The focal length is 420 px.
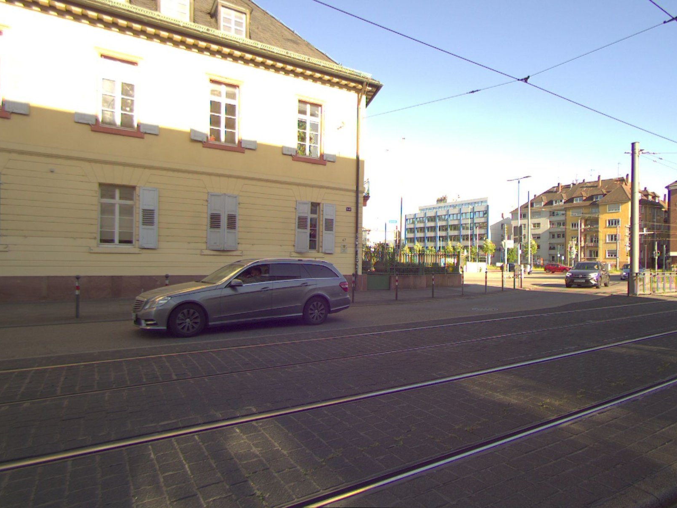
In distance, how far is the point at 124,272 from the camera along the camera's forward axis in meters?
14.2

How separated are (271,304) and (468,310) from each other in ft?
19.3

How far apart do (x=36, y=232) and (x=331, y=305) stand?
975 cm

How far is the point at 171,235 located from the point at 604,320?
44.0 ft

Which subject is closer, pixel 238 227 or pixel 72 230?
pixel 72 230

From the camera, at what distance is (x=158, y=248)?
48.3ft

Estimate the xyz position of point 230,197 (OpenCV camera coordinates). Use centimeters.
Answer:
(-403, -202, 1583)

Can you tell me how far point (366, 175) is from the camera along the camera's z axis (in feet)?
69.6

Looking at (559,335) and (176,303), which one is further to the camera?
(176,303)

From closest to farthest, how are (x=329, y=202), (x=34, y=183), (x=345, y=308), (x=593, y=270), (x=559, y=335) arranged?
(x=559, y=335)
(x=345, y=308)
(x=34, y=183)
(x=329, y=202)
(x=593, y=270)

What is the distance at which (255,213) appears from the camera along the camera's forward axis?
53.8ft

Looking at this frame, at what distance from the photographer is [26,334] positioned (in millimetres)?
8218

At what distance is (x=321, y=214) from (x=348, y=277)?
7734mm

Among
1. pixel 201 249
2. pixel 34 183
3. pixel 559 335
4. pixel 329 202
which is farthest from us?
pixel 329 202

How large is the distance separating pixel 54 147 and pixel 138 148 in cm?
231

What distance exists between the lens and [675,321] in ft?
30.8

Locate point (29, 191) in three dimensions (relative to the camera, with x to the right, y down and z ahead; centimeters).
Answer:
(-937, -183, 1301)

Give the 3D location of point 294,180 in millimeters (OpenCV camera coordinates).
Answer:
(-1802, -2874, 17111)

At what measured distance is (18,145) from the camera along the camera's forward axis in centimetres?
1281

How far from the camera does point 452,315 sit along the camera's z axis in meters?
10.2

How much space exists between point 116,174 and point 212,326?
27.8 ft

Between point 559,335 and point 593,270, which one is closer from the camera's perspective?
point 559,335

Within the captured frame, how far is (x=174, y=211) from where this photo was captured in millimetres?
14988
